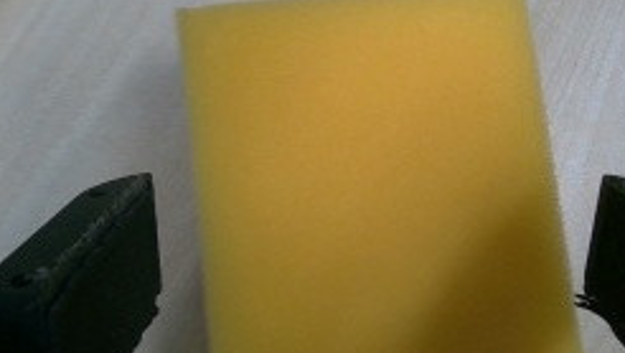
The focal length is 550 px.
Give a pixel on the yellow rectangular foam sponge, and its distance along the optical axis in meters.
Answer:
(377, 232), 0.101 meters

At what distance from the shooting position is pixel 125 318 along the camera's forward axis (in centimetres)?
8.1

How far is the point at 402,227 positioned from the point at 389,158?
0.51 inches

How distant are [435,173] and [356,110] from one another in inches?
0.75

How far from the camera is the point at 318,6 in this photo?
0.106 metres

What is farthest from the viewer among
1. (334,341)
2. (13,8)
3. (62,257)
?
(13,8)

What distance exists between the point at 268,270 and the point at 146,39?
6.9 centimetres

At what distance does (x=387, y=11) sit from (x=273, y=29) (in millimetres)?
23

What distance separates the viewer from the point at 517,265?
4.03 inches

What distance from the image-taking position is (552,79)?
5.63 inches

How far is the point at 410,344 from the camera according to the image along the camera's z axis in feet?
0.325

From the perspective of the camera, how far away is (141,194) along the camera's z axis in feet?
0.287

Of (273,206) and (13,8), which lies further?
(13,8)

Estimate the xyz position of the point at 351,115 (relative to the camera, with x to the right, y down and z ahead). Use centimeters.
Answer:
(0.7, -1.2, 10.4)

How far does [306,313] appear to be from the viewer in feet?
0.324

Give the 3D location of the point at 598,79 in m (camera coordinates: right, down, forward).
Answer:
(0.076, -0.026, 0.144)

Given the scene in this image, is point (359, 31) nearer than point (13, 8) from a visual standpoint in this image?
Yes

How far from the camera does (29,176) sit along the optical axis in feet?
0.419
